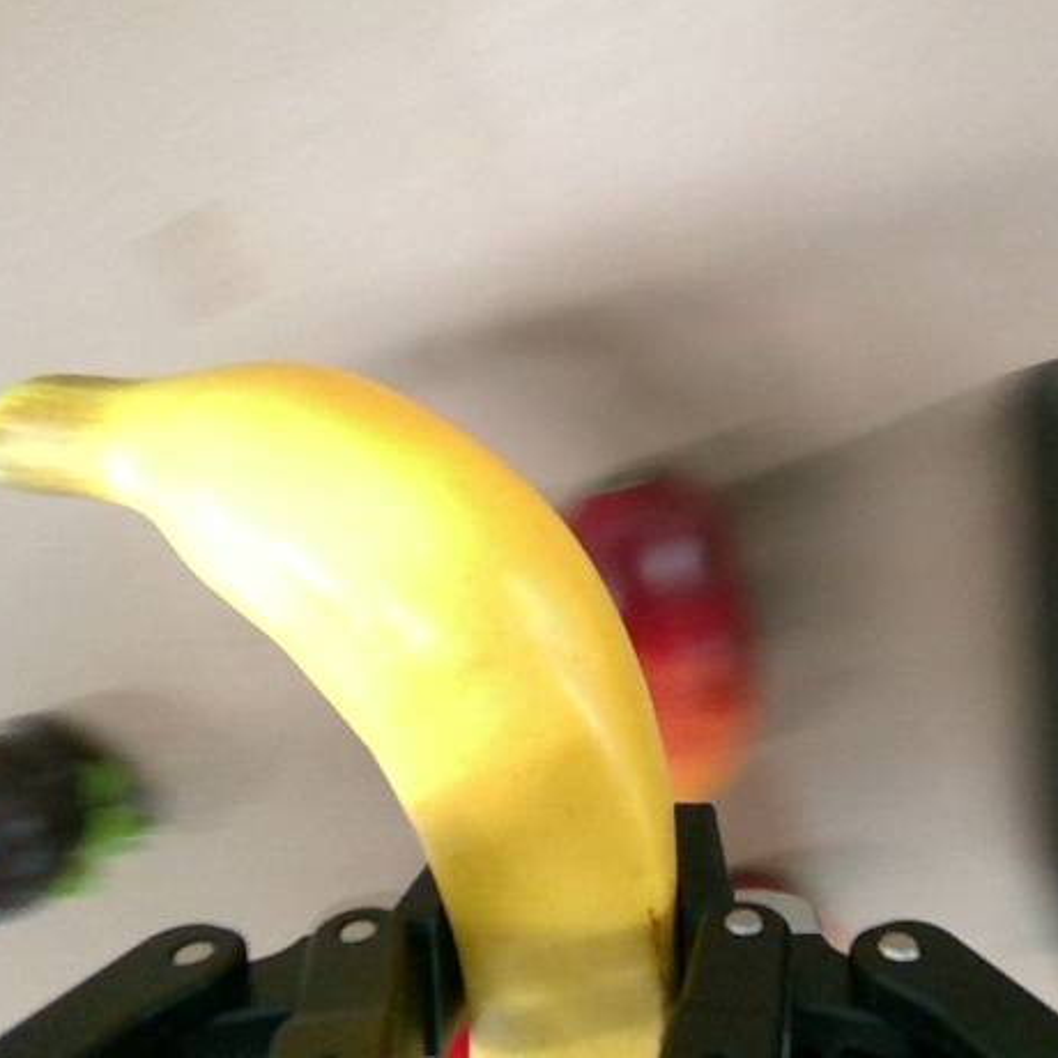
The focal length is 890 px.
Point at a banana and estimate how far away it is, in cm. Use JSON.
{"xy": [445, 610], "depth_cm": 10.0}
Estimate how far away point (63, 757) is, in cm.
31.1
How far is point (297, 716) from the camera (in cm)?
32.5
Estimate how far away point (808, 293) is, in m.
0.272
